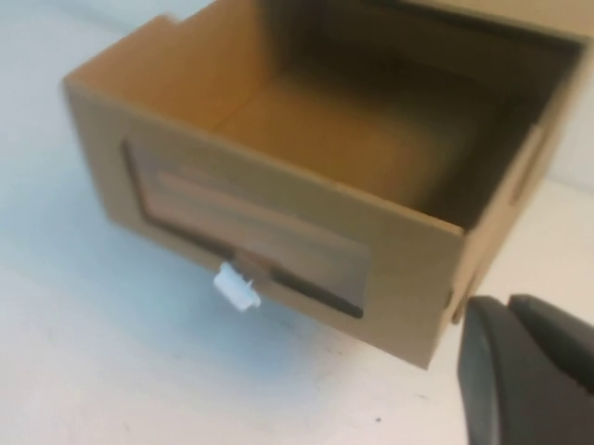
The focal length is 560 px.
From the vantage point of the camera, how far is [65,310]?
53.0cm

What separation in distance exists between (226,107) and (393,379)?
0.290 metres

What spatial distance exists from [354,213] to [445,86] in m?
0.327

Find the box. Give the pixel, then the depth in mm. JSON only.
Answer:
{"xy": [408, 250], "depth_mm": 288}

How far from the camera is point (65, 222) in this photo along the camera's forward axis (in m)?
0.630

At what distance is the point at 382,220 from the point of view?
0.283 m

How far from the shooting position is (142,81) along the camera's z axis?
42.5 cm

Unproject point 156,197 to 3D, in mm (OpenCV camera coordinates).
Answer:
(-96, -22, 403)

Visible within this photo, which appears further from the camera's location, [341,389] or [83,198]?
[83,198]

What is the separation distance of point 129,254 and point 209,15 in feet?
0.865

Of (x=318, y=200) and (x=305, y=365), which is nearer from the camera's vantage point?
(x=318, y=200)

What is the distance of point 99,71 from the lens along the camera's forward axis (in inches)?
15.25

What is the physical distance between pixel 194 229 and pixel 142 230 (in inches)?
2.03

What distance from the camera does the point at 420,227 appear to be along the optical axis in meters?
0.272

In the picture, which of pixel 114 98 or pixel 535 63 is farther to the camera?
pixel 535 63

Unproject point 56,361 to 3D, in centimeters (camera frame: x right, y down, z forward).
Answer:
(-20.0, 11.4, 48.5)

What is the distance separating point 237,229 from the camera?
1.237 ft

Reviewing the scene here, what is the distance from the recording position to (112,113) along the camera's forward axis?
35.1 centimetres
